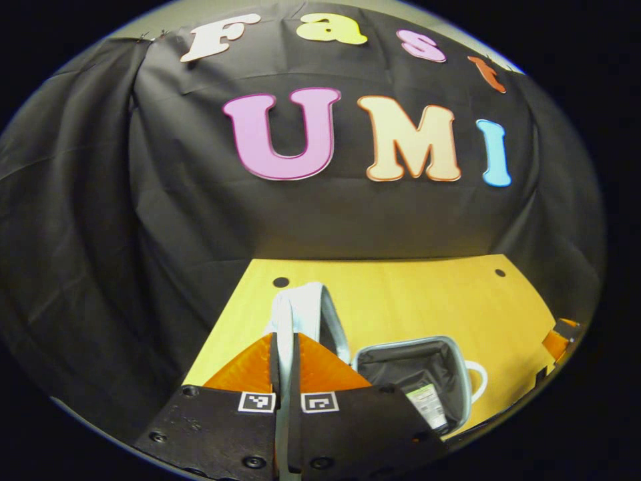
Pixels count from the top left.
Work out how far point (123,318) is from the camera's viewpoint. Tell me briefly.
Approximately 42.5 centimetres.
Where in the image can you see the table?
(414,300)
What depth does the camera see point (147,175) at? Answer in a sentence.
I'd estimate 52.1 centimetres.
